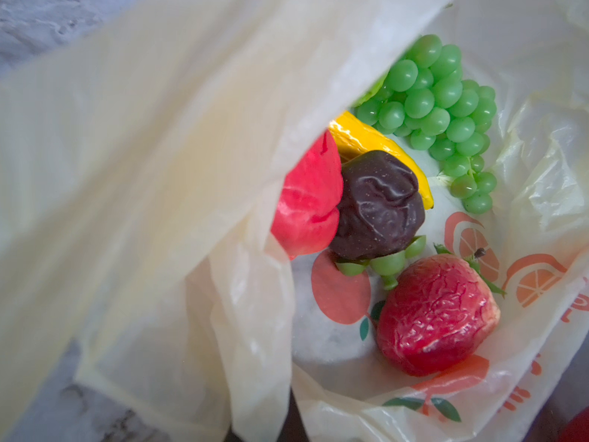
What is the length of the strawberry at [436, 316] at its widest or tallest, whichever is longer? (in centimeters) Digits only. 6.6
depth from camera for the strawberry at [436, 316]
(in centimeters) Digits only. 12.8
Find the distance between the banana at [362, 136] and the dark brown fruit at [377, 203]. (in centimeters) Digits only. 4.8
hey which is further back, the dark brown fruit at [377, 203] or the banana at [362, 136] banana
